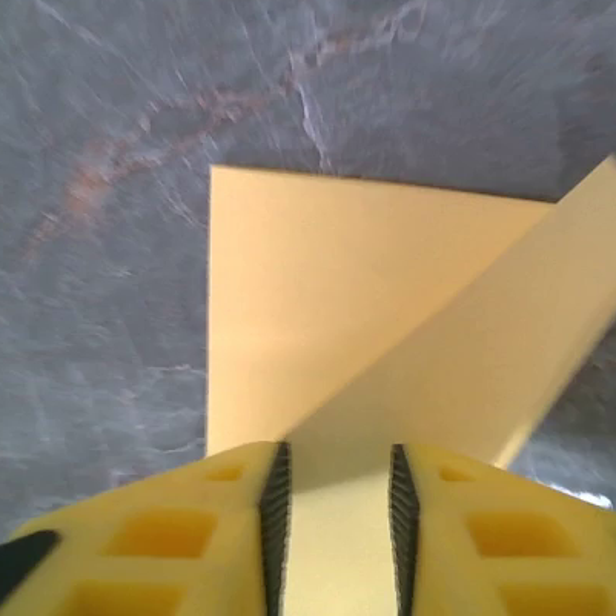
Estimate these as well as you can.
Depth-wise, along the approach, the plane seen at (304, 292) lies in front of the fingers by 3.3 centimeters.
